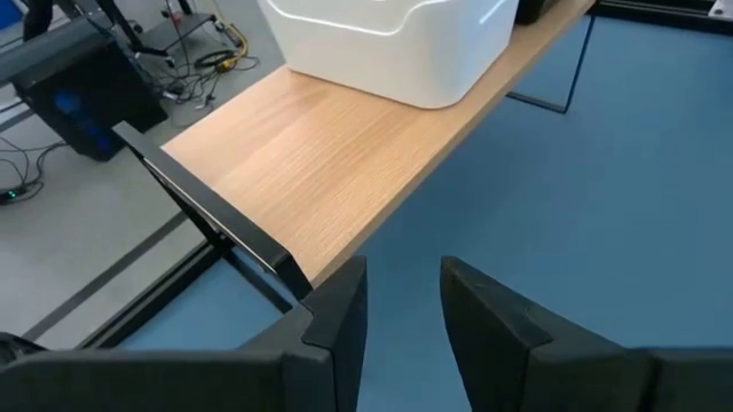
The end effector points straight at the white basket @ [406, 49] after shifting 1.3 cm right and 7.1 cm up.
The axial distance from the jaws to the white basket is 16.4 cm.
